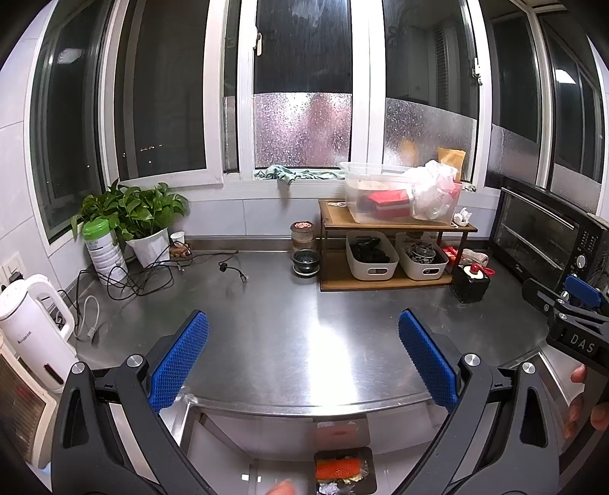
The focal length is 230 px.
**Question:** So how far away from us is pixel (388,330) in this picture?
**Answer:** ~50cm

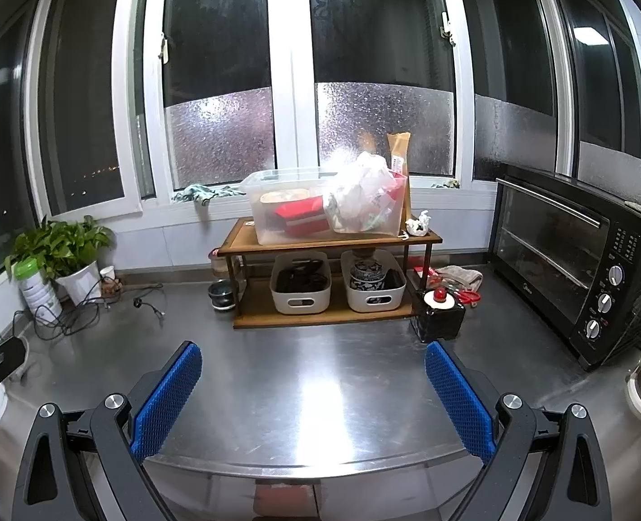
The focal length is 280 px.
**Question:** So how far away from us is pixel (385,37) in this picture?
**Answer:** ~58cm

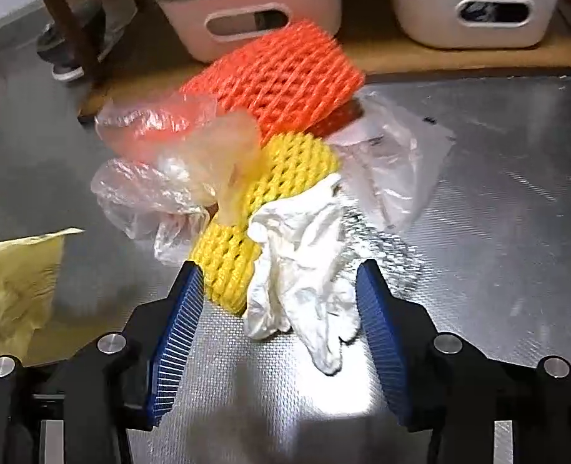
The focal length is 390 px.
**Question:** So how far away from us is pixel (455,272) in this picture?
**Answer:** ~18cm

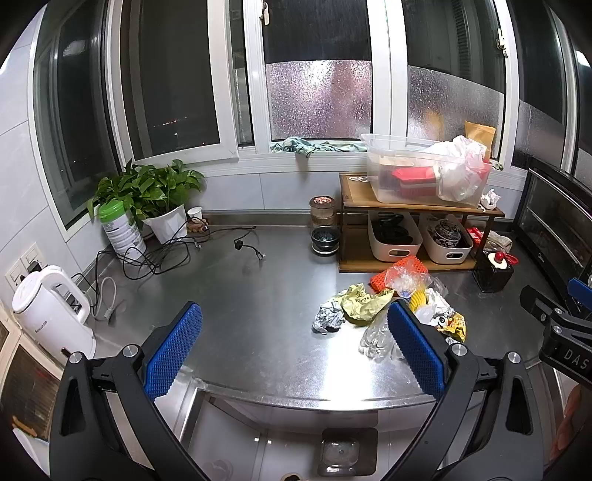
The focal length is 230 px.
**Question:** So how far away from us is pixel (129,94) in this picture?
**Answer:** ~56cm

